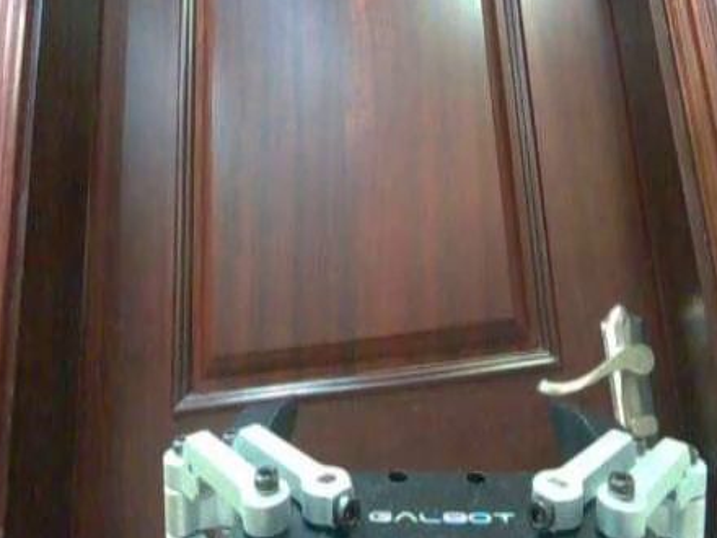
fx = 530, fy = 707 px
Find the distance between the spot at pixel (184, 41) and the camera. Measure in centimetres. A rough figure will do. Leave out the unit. 71
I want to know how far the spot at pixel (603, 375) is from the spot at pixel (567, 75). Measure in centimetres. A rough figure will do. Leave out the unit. 27
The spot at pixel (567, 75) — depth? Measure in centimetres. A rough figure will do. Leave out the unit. 61
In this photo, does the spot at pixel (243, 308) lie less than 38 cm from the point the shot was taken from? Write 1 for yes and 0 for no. 0
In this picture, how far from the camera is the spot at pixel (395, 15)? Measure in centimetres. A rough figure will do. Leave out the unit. 67
